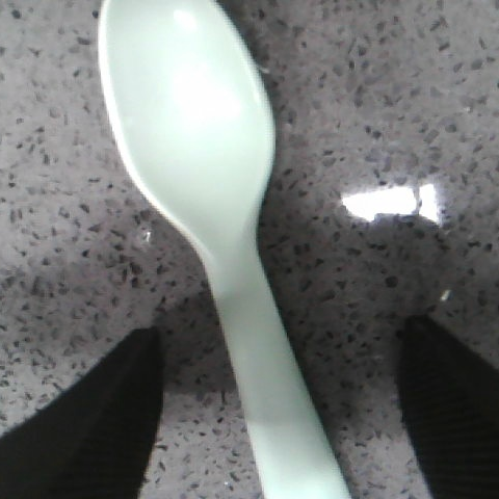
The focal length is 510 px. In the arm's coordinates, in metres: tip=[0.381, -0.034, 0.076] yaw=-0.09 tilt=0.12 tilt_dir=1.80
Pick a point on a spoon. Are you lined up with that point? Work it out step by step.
Spoon: pixel (187, 103)
Where the gripper would land: (280, 356)
Offset right in the picture ~ -0.018 m
Offset up in the picture ~ 0.058 m
Picture right, in the arm's axes = (cos(yaw), sin(yaw)) = (cos(-0.09), sin(-0.09)) = (0.996, -0.090)
Picture up, in the arm's axes = (-sin(yaw), cos(yaw)) = (0.090, 0.996)
Move = offset right * picture right + offset up * picture up = -0.018 * (0.996, -0.090) + 0.058 * (0.090, 0.996) = (-0.013, 0.059) m
New position = tip + move = (0.381, -0.034) + (-0.013, 0.059) = (0.368, 0.025) m
Distance to move = sqrt((-0.013)**2 + 0.059**2) = 0.060 m
Lined up (within 0.02 m)? 0.060 >= 0.02, so no
